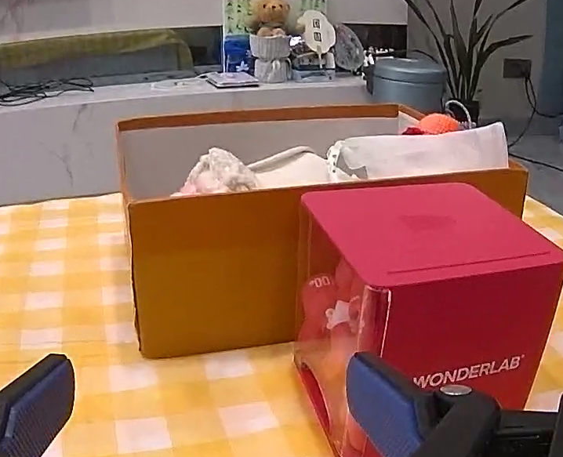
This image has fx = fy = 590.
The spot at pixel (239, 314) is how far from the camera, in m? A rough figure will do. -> About 0.4 m.
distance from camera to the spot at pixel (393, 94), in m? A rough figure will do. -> About 1.8 m.
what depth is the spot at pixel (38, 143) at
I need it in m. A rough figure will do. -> About 1.7 m.
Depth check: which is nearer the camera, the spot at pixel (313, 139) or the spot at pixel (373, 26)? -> The spot at pixel (313, 139).
